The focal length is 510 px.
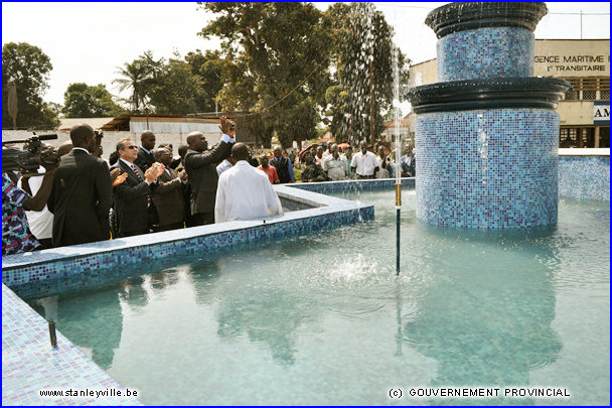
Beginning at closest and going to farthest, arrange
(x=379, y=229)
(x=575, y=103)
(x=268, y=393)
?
(x=268, y=393)
(x=379, y=229)
(x=575, y=103)

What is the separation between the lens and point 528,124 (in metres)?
6.62

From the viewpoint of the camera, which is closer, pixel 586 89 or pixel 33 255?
pixel 33 255

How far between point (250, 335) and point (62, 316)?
153 cm

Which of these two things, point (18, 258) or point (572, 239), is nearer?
point (18, 258)

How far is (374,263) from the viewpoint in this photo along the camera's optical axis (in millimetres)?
5066

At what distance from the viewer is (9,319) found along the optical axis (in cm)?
303

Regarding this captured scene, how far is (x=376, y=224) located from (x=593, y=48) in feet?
87.4

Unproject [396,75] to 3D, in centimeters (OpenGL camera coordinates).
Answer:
(628, 898, -3562)

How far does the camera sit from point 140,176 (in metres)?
5.75

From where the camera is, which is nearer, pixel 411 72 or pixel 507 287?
pixel 507 287

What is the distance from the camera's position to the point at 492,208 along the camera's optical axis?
6711 millimetres

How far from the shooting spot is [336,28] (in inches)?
1441

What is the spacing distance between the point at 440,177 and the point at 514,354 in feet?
14.2

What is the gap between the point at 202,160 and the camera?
6.41 meters

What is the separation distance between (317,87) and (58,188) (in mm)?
35762

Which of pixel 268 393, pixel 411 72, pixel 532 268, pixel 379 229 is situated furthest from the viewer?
pixel 411 72

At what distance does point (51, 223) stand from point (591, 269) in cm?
536

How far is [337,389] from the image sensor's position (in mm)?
2592

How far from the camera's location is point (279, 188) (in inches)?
387

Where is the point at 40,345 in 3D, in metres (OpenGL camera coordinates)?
(-1.37, -0.73, -2.64)

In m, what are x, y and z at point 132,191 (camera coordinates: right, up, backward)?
(-1.88, 0.13, -5.55)

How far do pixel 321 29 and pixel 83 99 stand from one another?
133ft
